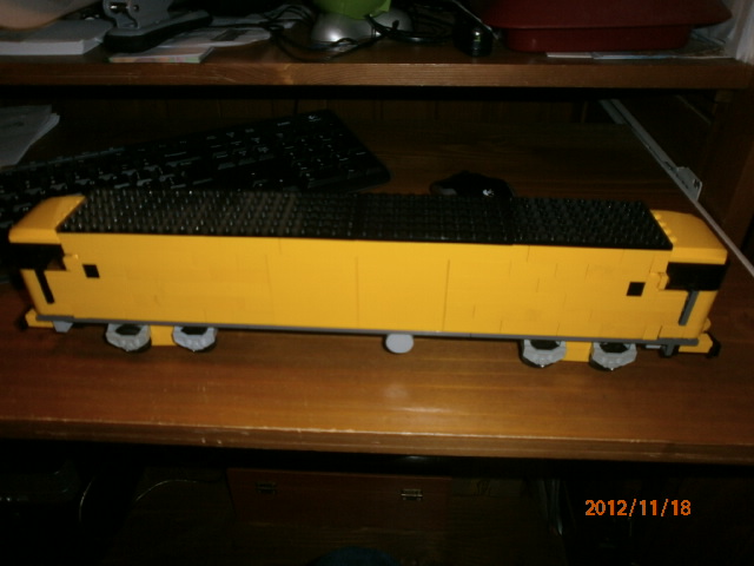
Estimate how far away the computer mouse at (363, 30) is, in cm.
50.8
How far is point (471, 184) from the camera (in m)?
0.465
